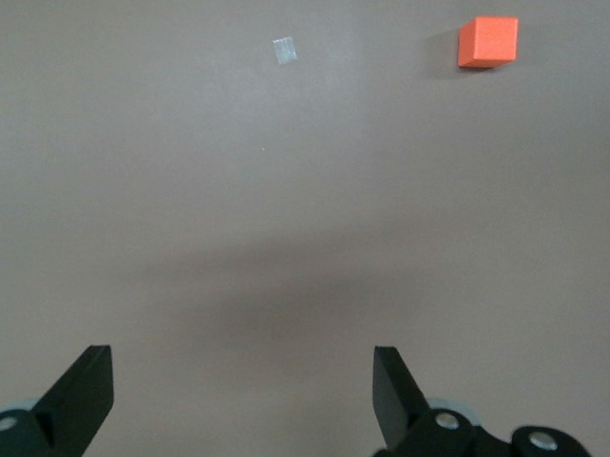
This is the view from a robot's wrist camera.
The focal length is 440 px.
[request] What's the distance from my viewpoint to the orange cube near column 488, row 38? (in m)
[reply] 0.511 m
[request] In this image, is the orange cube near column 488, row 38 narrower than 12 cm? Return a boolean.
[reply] True
